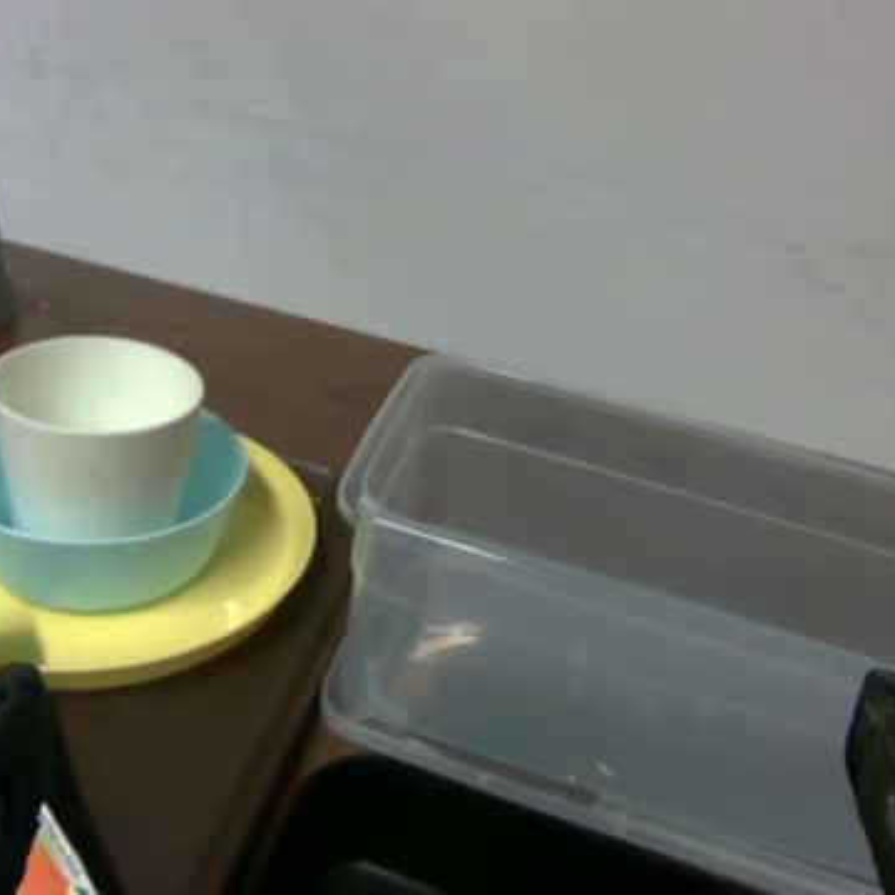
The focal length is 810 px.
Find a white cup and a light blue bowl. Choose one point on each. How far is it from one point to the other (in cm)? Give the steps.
White cup: pixel (95, 396), depth ≈ 32.4 cm
Light blue bowl: pixel (75, 575), depth ≈ 30.0 cm
Difference across the image ≈ 6.8 cm
Depth difference = 32.4 - 30.0 = 2.4 cm
Total distance = √(difference across the image² + depth difference²) = √(6.8² + 2.4²) = 7.2 cm
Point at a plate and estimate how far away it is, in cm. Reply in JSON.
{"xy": [118, 647], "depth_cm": 30.8}
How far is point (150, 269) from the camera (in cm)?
64.3
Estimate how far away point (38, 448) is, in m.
0.281
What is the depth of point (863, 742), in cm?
9.3
